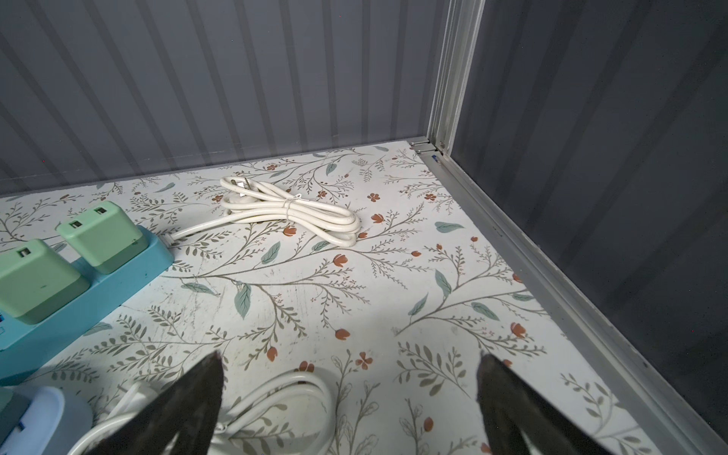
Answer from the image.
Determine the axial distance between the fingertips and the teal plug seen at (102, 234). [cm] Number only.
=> 12.5
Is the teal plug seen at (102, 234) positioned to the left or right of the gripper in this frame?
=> left
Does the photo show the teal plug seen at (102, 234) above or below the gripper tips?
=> above
